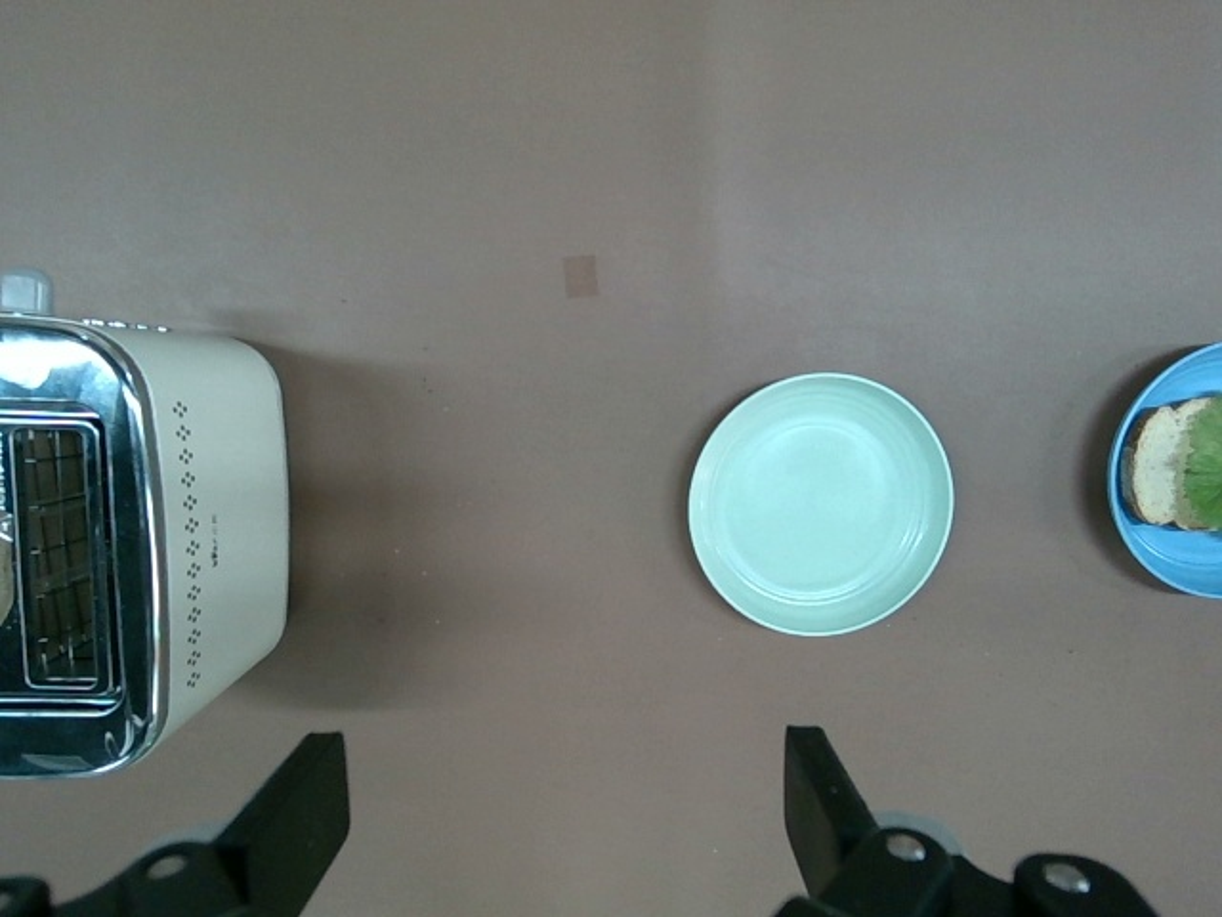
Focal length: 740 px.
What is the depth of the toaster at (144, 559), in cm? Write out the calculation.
True size ~ 24.0 cm
Edges: (144, 325), (144, 753)
Size in pixels = 753 - 325 = 428 px
Distance = focal length * true size / size in pixels = 740 * 24.0 / 428 = 41.5 cm
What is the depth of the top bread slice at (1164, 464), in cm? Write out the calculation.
True size ~ 9.0 cm
Edges: (1161, 525), (1168, 406)
Size in pixels = sqrt((1168 - 1161)**2 + (525 - 406)**2) = 119 px
Distance = focal length * true size / size in pixels = 740 * 9.0 / 119 = 56.0 cm
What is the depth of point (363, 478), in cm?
56.3
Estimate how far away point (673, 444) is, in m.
0.564
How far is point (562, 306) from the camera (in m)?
0.549
